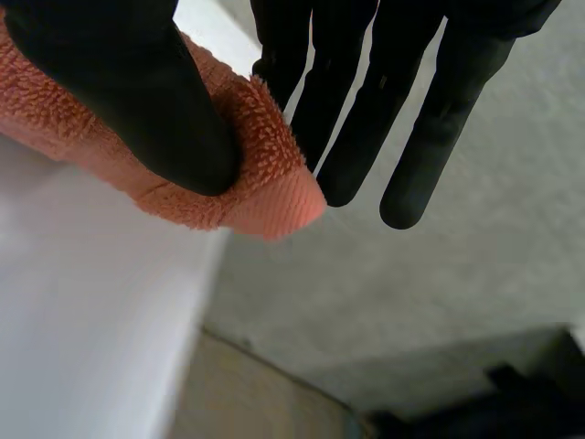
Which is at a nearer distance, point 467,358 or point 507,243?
point 507,243

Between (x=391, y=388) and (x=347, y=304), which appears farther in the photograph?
(x=391, y=388)

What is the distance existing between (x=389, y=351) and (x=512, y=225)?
0.554 meters

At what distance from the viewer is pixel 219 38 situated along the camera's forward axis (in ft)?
1.480

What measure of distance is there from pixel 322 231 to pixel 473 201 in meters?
0.326

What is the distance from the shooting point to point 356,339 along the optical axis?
1091mm

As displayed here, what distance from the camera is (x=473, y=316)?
97.3 centimetres

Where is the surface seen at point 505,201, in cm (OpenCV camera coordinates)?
(44.6, -3.1, 73.6)

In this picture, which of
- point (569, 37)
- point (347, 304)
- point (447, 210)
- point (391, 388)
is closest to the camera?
point (569, 37)

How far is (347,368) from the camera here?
1.198 meters

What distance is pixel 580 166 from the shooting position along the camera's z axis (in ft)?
2.213

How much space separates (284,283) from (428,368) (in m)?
0.587

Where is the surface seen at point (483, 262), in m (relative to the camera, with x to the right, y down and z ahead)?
(0.458, 0.110, 0.847)

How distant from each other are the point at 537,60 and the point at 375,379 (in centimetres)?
104.6

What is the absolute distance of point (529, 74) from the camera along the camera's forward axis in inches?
22.92

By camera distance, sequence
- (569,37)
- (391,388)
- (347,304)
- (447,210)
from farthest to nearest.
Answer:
(391,388)
(347,304)
(447,210)
(569,37)

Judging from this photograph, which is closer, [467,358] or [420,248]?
[420,248]

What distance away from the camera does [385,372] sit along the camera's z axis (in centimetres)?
119.7

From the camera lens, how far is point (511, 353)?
1.063 metres

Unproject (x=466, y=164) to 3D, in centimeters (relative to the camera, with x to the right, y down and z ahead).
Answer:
(34.2, -10.1, 69.1)

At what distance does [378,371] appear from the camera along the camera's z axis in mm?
1196

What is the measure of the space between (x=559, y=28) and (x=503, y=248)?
457 mm

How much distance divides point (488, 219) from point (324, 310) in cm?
48.8
